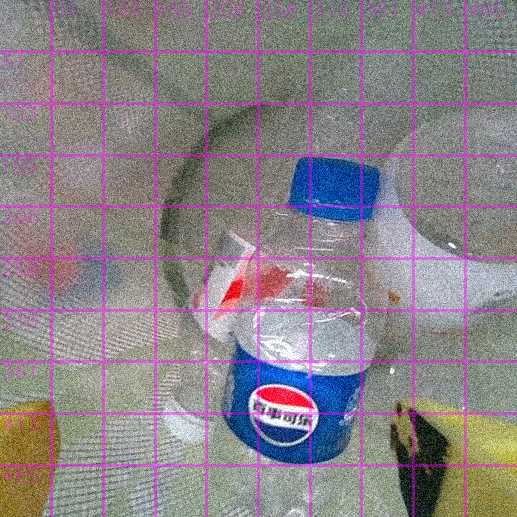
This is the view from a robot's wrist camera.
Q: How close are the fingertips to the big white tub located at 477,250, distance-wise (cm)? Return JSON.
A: {"value_cm": 10.6}
